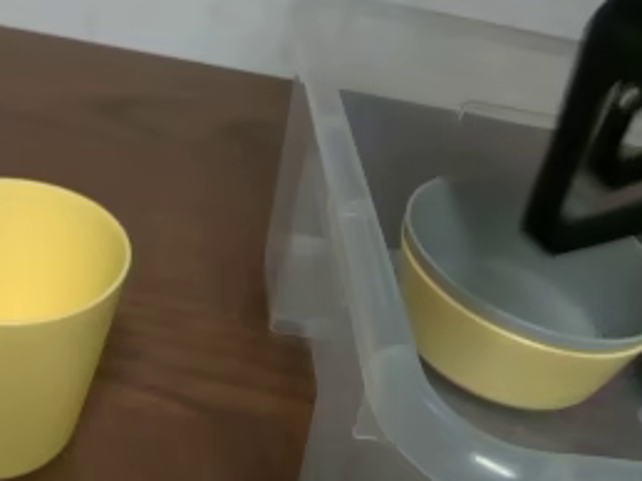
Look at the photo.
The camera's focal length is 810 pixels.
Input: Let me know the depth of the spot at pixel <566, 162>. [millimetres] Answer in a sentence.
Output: In this image, the depth of the spot at pixel <566, 162> is roughly 240 millimetres.
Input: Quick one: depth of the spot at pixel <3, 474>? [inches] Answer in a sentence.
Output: The estimated depth of the spot at pixel <3, 474> from the camera is 10.7 inches.
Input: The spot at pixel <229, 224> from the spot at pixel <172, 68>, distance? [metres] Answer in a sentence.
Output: As the crow flies, the spot at pixel <229, 224> to the spot at pixel <172, 68> is 0.197 metres.
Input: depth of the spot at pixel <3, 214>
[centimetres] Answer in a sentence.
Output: In this image, the depth of the spot at pixel <3, 214> is roughly 27.6 centimetres.
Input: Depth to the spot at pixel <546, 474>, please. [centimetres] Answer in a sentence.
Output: The spot at pixel <546, 474> has a depth from the camera of 15.7 centimetres.
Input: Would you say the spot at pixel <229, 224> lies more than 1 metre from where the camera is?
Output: No
